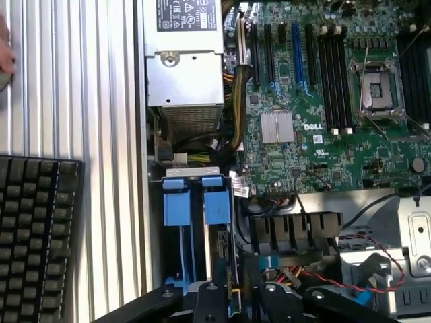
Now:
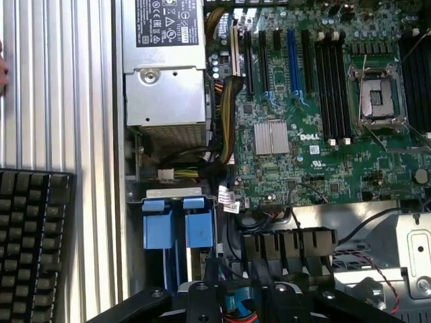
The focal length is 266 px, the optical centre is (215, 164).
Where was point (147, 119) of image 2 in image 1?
[168, 100]
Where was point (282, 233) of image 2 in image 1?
[291, 216]
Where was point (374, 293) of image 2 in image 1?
[382, 266]
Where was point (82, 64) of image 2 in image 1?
[90, 54]
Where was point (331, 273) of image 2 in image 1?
[338, 253]
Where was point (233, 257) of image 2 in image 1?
[241, 242]
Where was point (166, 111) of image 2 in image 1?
[186, 93]
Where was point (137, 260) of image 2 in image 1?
[156, 238]
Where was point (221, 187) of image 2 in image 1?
[231, 172]
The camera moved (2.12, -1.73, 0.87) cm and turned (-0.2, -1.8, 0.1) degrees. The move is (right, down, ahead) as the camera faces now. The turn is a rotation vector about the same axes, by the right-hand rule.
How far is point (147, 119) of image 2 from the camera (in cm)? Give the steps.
Same point in image 1: (168, 100)
Lens distortion: small
Corrected for the turn = (168, 100) rotated by (0.2, 1.8, -0.1) degrees = (176, 99)
Disparity in x = 176 − 147 = 29 px
Pixels from centre = 176 − 215 = -39 px
Depth = (focal length × move right − pixels from centre × move ahead) ÷ disparity = (266 × 2.12 − (-39) × 0.87) ÷ 29 = (563.92 − (-33.93)) ÷ 29 = 597.85 ÷ 29 = 20.6 cm
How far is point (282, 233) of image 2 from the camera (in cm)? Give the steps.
Same point in image 1: (291, 216)
Lens distortion: small
Corrected for the turn = (291, 216) rotated by (0.2, 1.8, -0.1) degrees = (300, 215)
Disparity in x = 300 − 282 = 18 px
Pixels from centre = 300 − 215 = 85 px
Depth = (focal length × move right − pixels from centre × move ahead) ÷ disparity = (266 × 2.12 − 85 × 0.87) ÷ 18 = (563.92 − 73.95) ÷ 18 = 489.97 ÷ 18 = 27.2 cm
